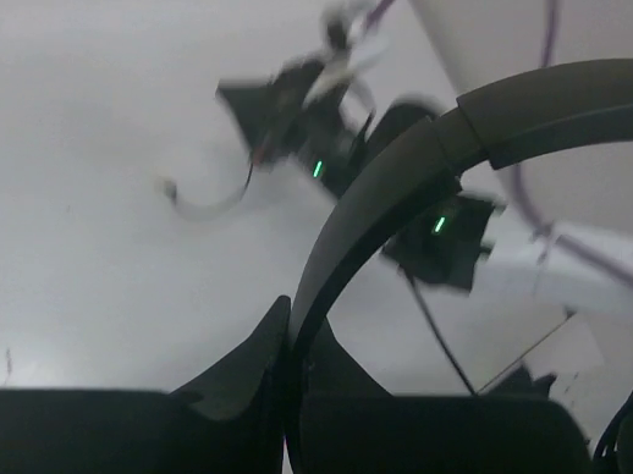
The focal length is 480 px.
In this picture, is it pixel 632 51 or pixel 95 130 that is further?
pixel 632 51

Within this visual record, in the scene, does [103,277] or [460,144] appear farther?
[103,277]

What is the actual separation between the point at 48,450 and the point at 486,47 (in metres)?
0.934

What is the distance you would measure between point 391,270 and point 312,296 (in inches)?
23.97

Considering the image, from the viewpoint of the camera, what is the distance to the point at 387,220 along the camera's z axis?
0.268 feet

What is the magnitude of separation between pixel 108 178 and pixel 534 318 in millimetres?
687

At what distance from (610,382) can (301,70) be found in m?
0.801

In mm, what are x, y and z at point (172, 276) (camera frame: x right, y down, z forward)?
(-163, 45, 543)

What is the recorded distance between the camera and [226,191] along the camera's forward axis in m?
0.607

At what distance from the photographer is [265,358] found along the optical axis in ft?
0.304

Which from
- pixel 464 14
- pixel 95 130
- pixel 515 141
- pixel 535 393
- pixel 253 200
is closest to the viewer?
pixel 515 141

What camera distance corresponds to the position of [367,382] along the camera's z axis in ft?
0.262

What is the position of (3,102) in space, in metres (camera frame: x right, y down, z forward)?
(-0.337, -0.145, 0.515)

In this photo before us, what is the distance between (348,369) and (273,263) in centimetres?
52.3

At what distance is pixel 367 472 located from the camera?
3.0cm

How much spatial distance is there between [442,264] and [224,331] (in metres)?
0.280

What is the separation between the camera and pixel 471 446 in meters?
0.031

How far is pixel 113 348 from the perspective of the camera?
0.491 metres

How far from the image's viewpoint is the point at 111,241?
0.523 metres

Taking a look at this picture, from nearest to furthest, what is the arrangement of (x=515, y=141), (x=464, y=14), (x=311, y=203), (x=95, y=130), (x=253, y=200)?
1. (x=515, y=141)
2. (x=95, y=130)
3. (x=253, y=200)
4. (x=311, y=203)
5. (x=464, y=14)

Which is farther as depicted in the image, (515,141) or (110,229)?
(110,229)

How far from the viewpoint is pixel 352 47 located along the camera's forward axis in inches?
13.84

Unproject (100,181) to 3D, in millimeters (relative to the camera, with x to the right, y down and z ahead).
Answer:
(-242, -62, 538)
